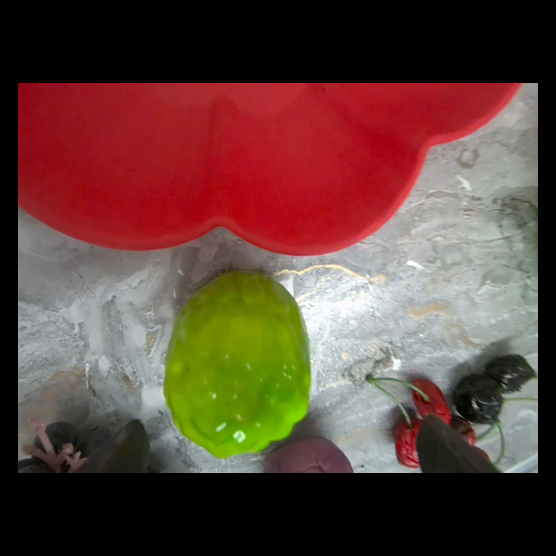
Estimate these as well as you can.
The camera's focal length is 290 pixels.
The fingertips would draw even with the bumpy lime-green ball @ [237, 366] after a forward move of 1.7 cm.
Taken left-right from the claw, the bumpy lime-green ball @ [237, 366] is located 1.5 cm left.
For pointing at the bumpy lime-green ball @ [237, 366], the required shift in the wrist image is up.
